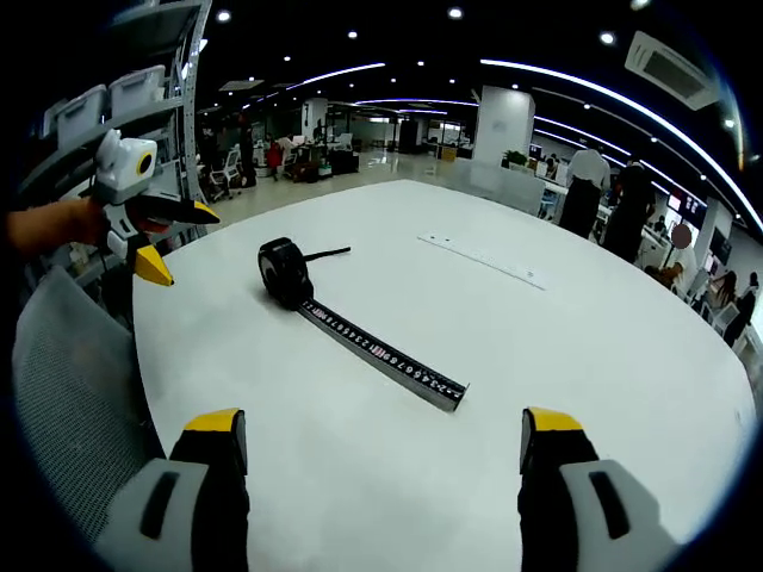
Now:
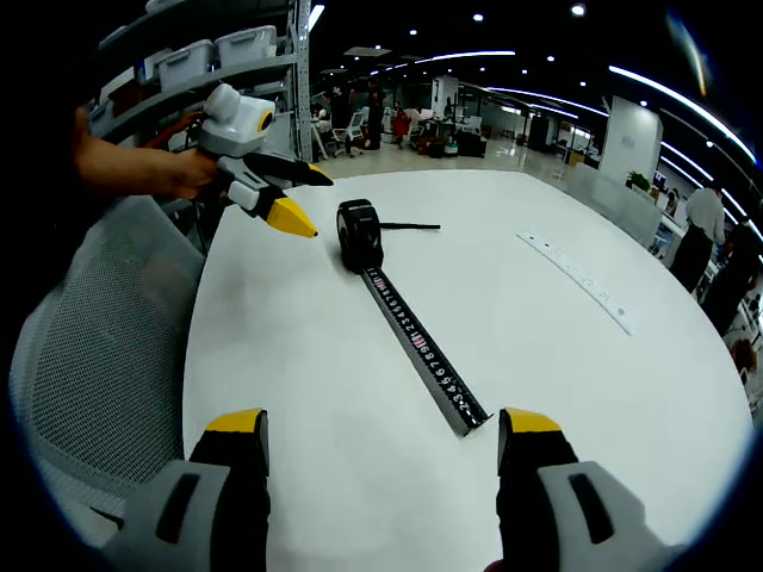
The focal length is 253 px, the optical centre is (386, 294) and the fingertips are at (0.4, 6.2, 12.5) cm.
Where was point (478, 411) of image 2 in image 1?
[455, 386]
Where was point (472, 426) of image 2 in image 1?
[457, 400]
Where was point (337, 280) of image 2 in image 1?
[277, 321]
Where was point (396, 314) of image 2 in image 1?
[347, 335]
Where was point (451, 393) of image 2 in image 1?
[427, 382]
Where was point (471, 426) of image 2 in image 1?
[456, 400]
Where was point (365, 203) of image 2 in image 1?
[286, 241]
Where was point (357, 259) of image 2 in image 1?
[289, 296]
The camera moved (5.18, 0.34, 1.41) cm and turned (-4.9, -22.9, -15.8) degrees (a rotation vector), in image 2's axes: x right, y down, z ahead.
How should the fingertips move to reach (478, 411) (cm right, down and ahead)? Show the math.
Match in image 1: (455, 386)
Lens distortion: too large to triangulate
Estimated depth ≈ 18.4 cm
Right of the camera ≈ 7.6 cm
Down from the camera ≈ 9.7 cm
From the fingertips = (right, down, depth) - fingertips = (7.6, 9.7, 18.4) - (0.4, 6.2, 12.5) = (7.2, 3.5, 5.9) cm
Is that point where the fingertips would close? no
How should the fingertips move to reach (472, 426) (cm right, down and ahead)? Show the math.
Match in image 1: (457, 400)
Lens distortion: too large to triangulate
Estimated depth ≈ 17.5 cm
Right of the camera ≈ 6.9 cm
Down from the camera ≈ 10.6 cm
From the fingertips = (right, down, depth) - fingertips = (6.9, 10.6, 17.5) - (0.4, 6.2, 12.5) = (6.5, 4.4, 5.0) cm
Is that point where the fingertips would close? no
